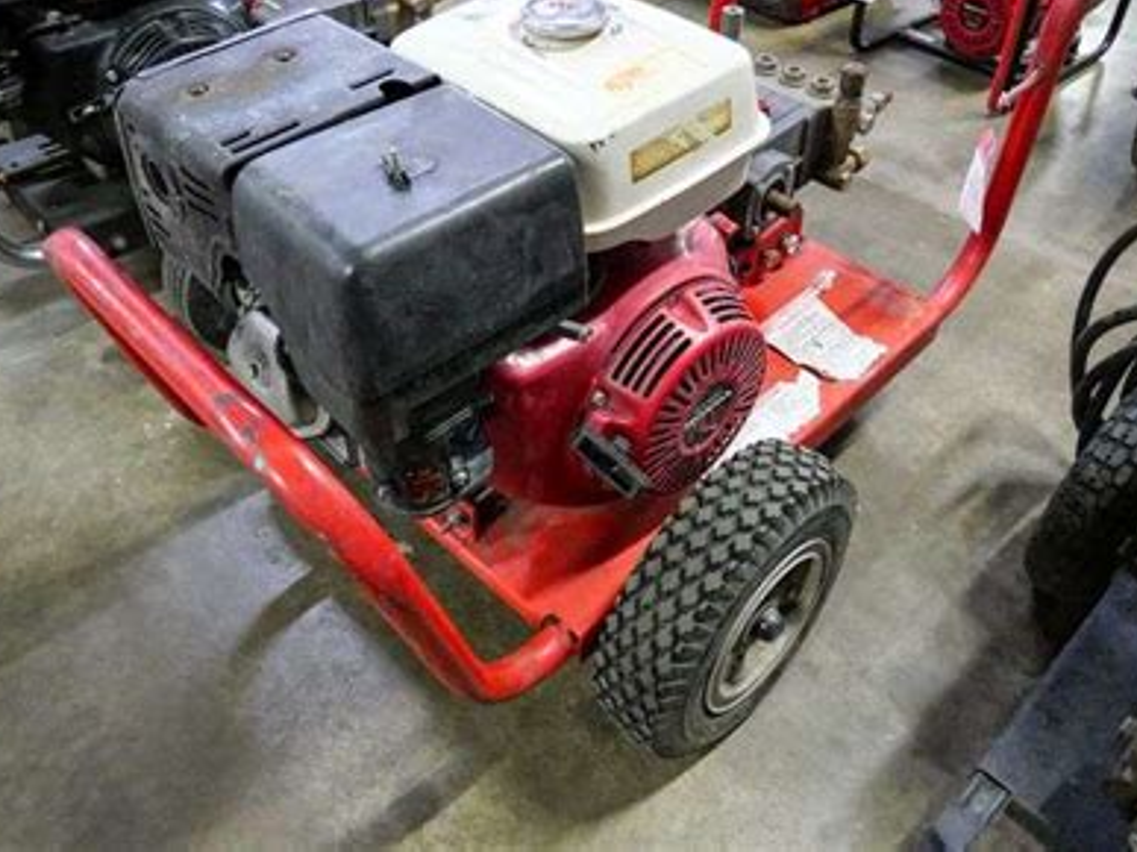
How far does the camera sit from the red steel tube at [298, 477]? Give it in centimetres. 100.7 cm
Is the fuel tank cap at [562, 19] more in the foreground than the black engine housing at [359, 227]? No
Which is farther out, the point at [888, 221] or the point at [574, 354]? The point at [888, 221]
How far is the black engine housing at [359, 227] away from the fuel tank cap at [562, 19]? Give it in centimetres. 31.3 cm
